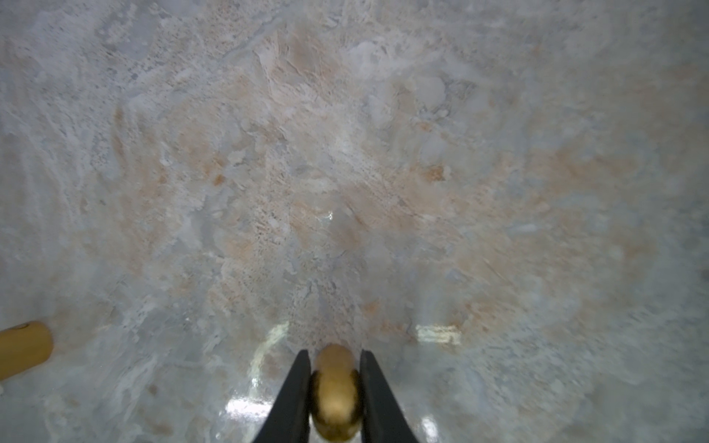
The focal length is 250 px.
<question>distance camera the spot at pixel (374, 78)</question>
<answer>It's 10.7 cm away.</answer>
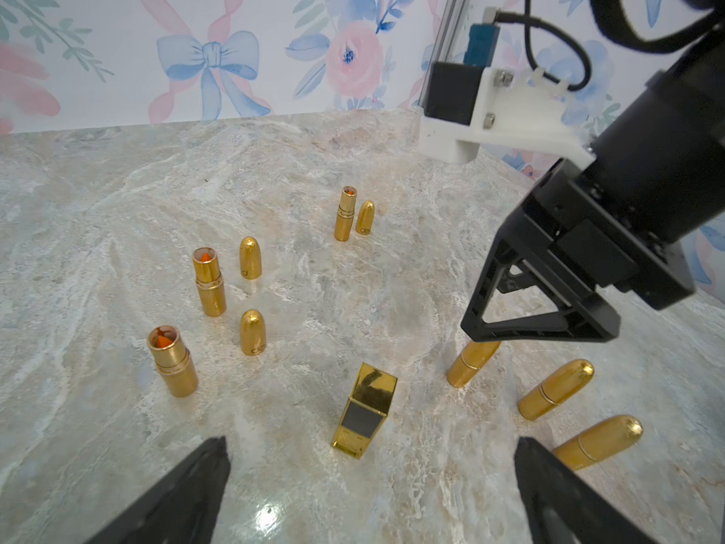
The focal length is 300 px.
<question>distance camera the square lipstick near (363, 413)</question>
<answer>It's 16.8 cm away.</answer>
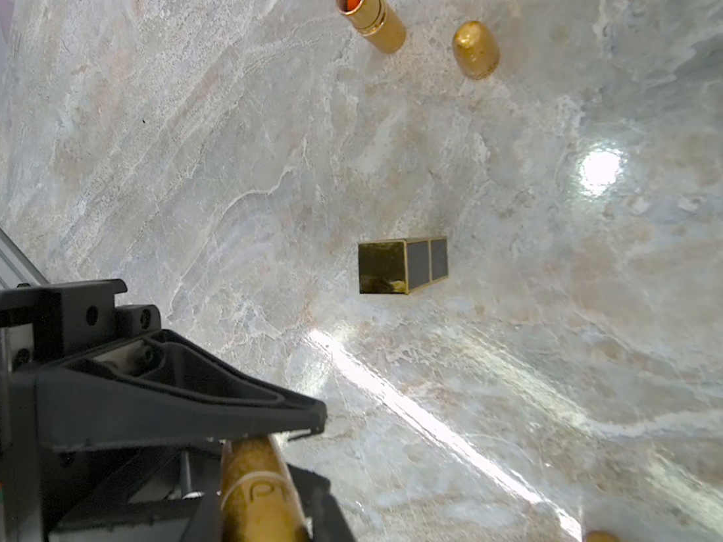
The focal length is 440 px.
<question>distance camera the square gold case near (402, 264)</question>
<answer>It's 19.9 cm away.</answer>
